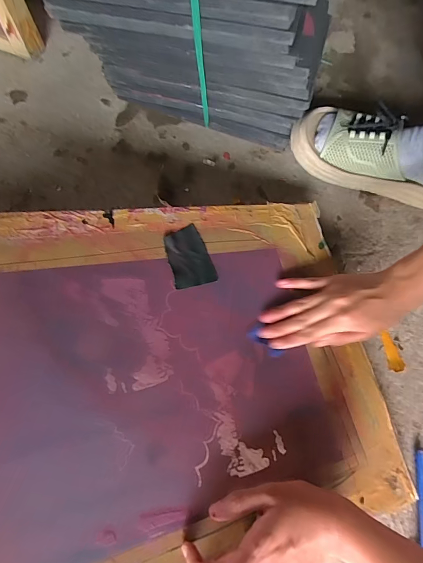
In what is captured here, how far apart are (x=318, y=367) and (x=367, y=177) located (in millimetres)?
273

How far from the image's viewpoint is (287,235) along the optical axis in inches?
16.55

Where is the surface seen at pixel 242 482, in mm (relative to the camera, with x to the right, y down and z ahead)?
(27, 179, 299)

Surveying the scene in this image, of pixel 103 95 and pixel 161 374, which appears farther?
pixel 103 95

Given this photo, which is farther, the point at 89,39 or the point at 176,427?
the point at 89,39

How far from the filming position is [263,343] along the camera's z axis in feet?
1.19

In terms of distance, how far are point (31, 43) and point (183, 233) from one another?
0.48 meters

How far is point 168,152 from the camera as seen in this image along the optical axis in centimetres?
51.8

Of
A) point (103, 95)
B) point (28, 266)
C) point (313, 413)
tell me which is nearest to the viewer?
point (28, 266)

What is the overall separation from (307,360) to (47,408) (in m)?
0.26

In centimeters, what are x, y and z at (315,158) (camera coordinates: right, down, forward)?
(14.0, -16.6, 45.2)

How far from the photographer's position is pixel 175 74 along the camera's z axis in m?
0.44

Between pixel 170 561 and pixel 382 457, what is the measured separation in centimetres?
23.2

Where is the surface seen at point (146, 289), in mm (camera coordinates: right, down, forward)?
(-66, 8, 340)

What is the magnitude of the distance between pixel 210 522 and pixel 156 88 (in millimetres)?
520

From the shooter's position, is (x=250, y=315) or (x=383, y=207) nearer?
(x=250, y=315)

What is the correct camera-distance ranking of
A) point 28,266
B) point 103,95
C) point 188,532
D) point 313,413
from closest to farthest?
point 188,532
point 28,266
point 313,413
point 103,95

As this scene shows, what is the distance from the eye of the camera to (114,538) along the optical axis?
0.26 meters

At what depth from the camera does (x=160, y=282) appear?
1.138ft

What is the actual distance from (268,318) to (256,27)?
0.31m

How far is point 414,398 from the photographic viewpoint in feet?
1.34

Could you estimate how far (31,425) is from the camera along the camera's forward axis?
26.9 centimetres

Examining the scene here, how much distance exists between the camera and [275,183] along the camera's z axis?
0.50 metres
